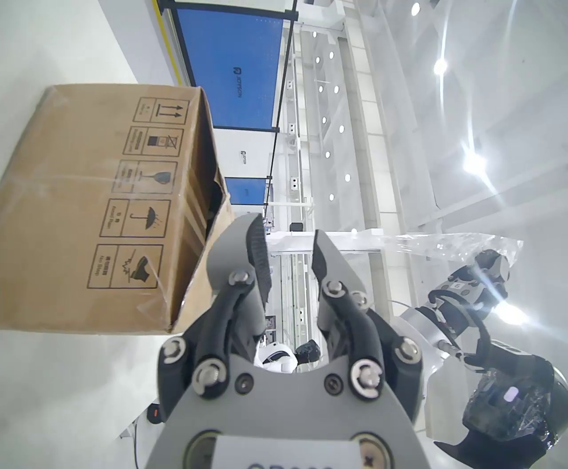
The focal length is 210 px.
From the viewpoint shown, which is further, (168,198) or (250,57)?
(250,57)

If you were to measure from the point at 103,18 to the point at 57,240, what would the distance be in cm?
33.9

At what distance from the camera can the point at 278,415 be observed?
5.2 centimetres

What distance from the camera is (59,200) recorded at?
158mm

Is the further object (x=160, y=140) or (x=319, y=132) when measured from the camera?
(x=319, y=132)

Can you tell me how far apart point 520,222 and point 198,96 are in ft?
16.756

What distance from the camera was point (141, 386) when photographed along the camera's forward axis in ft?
1.247

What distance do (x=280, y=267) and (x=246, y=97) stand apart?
571.7 cm

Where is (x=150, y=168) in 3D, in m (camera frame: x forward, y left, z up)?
(0.179, 0.121, 0.056)

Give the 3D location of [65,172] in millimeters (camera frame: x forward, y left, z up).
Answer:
(166, 188, 51)

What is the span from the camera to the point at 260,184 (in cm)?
456.4

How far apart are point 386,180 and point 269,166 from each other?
3346mm

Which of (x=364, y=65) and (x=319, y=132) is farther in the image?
(x=319, y=132)

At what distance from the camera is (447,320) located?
265 mm

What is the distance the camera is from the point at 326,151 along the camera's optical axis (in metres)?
7.042

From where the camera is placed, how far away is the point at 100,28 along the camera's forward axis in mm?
259

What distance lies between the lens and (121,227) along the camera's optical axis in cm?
15.9

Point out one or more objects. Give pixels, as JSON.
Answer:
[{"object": "plastic bag", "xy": [444, 249]}]
